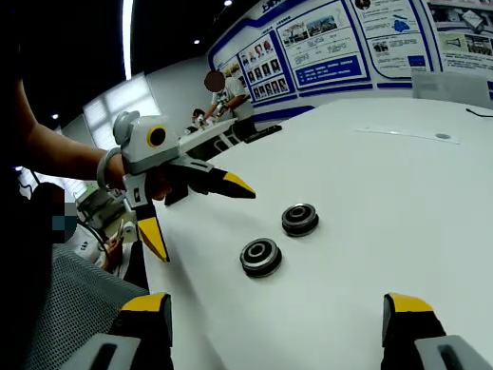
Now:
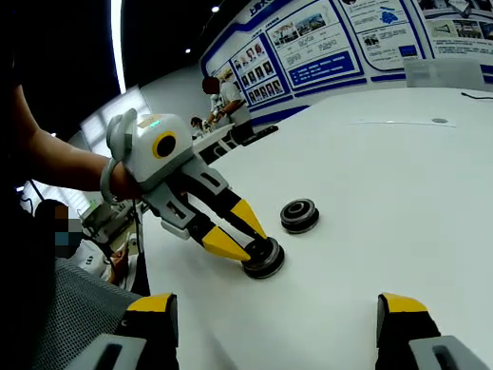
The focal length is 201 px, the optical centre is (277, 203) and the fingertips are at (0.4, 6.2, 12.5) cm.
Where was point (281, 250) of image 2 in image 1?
[279, 252]
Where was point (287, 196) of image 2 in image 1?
[288, 198]
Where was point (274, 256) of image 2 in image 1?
[272, 257]
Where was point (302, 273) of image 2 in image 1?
[301, 275]
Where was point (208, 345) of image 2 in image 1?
[201, 345]
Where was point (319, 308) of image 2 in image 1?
[316, 309]
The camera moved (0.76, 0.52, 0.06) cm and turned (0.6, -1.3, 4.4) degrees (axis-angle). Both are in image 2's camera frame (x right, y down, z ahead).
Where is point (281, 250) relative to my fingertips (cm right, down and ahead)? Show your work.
Match in image 1: (279, 252)
Lens distortion: small
Corrected for the turn = (279, 252) rotated by (-0.6, 1.3, -4.4) degrees = (287, 254)
Disparity in x = 287 - 281 = 6 px, too small to triangulate
Estimated depth ~ 19.4 cm
Right of the camera ~ 0.4 cm
Down from the camera ~ 4.7 cm
Offset = (right, down, depth) - fingertips = (0.4, 4.7, 19.4) - (0.4, 6.2, 12.5) = (0.0, -1.5, 6.9) cm
Between the fingers? no
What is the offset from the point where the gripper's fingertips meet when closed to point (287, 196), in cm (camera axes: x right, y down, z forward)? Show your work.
Match in image 1: (288, 198)
Lens distortion: small
Corrected for the turn = (288, 198) rotated by (-0.6, 1.3, -4.4) degrees = (292, 199)
Disparity in x = 292 - 287 = 5 px, too small to triangulate
Estimated depth ~ 29.6 cm
Right of the camera = (x - centre x) * depth / focal length = (287 - 277) * 29.6 / 201 = 1.5 cm
Down from the camera = (y - centre y) * depth / focal length = (196 - 203) * 29.6 / 201 = -1.0 cm
Offset = (right, down, depth) - fingertips = (1.5, -1.0, 29.6) - (0.4, 6.2, 12.5) = (1.1, -7.2, 17.1) cm
Between the fingers? no
